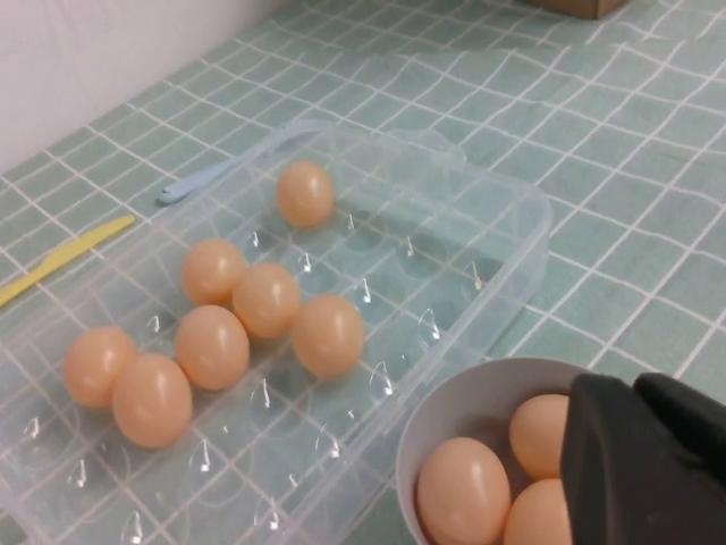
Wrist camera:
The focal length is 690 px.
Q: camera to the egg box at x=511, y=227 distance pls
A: Close to 445 millimetres.
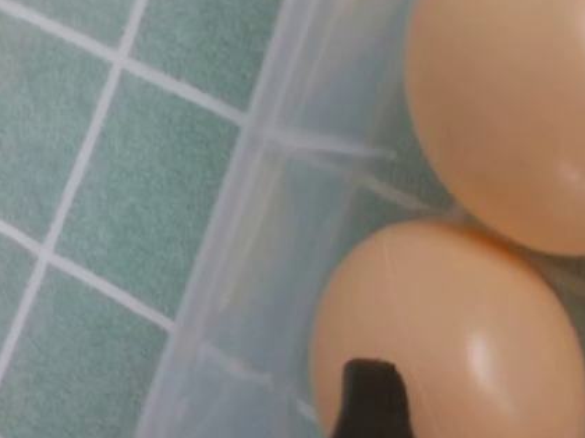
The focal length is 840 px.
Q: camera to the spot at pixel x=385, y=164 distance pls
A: Close to 158 millimetres.
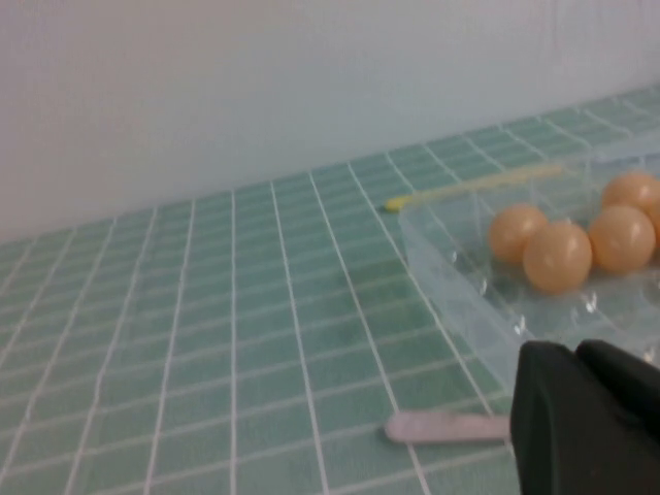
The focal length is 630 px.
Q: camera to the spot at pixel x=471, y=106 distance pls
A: Close to 783 millimetres.
